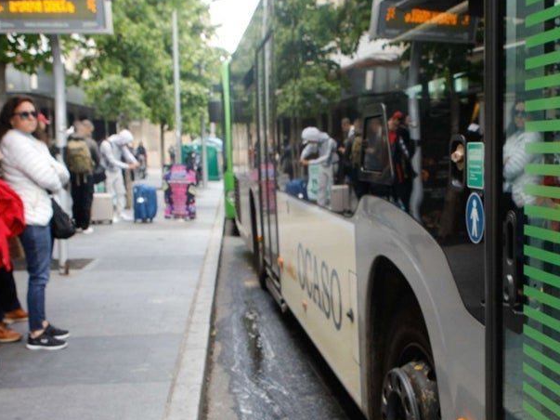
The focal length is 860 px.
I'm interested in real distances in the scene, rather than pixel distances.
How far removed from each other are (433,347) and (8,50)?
10.6 m

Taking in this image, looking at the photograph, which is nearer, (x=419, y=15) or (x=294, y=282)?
(x=419, y=15)

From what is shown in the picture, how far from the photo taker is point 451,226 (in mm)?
2957

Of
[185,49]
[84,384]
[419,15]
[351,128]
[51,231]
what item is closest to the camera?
[419,15]

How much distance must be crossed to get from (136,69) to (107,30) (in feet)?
47.5

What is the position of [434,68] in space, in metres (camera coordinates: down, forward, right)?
(-0.51, 3.12, 0.56)

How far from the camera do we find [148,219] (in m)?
19.8

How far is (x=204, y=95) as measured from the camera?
118 ft

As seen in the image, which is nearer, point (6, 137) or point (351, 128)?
point (351, 128)

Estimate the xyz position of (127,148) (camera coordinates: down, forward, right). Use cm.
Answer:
(-135, 1990, -336)

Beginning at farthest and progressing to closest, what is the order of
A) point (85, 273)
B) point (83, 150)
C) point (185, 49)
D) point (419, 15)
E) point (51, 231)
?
point (185, 49) → point (83, 150) → point (85, 273) → point (51, 231) → point (419, 15)

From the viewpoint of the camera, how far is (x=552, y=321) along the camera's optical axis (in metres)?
2.19

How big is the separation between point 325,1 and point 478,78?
2.69 m

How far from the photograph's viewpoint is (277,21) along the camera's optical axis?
23.6ft

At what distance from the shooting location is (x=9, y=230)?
6.79m

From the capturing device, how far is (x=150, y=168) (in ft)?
208

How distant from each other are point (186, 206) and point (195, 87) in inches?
606

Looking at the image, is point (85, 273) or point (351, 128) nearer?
point (351, 128)

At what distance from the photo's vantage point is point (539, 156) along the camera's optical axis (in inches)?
89.3

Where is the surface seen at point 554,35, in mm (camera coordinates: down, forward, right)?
(-443, 2167, 698)

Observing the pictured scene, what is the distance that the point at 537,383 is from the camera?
2.29 m

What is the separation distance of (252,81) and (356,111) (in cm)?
550

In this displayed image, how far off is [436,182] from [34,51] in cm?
1123
